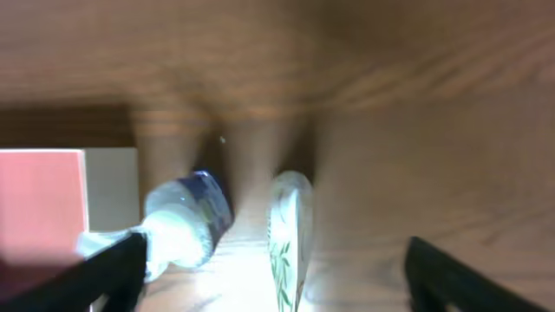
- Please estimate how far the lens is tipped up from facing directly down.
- 4 deg
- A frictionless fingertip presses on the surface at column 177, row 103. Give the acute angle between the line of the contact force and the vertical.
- 0 deg
